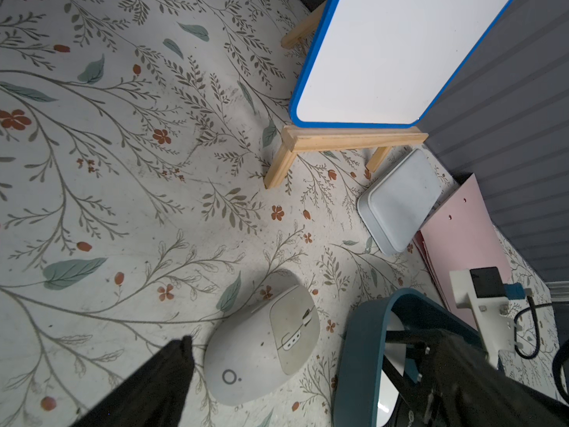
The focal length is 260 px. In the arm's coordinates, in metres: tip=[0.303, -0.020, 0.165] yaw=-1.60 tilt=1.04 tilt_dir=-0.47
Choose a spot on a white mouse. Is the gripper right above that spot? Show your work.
White mouse: pixel (261, 345)
Where the gripper would land: (201, 341)
Offset right in the image ~ 0.036 m
Offset up in the image ~ -0.003 m
Image right, in the arm's axes = (cos(yaw), sin(yaw)) = (cos(-1.60), sin(-1.60)) = (-0.029, -1.000)
Image up, in the arm's axes = (-sin(yaw), cos(yaw)) = (1.000, -0.029)
Move = offset right * image right + offset up * image up = 0.036 * (-0.029, -1.000) + (-0.003) * (1.000, -0.029) = (-0.004, -0.036) m
Target = tip + move = (0.303, -0.020) + (-0.004, -0.036) = (0.299, -0.056) m
Distance to move = sqrt((-0.004)**2 + (-0.036)**2) = 0.036 m
Lined up (within 0.02 m)? 0.036 >= 0.02, so no
